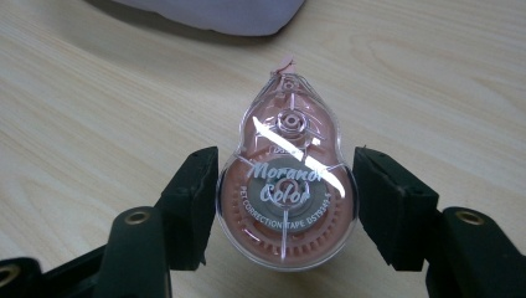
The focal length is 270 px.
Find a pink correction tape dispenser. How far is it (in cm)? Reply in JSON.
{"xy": [287, 198], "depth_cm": 8.4}
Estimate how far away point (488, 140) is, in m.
0.152
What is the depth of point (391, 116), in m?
0.162
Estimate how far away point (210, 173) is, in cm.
8.5
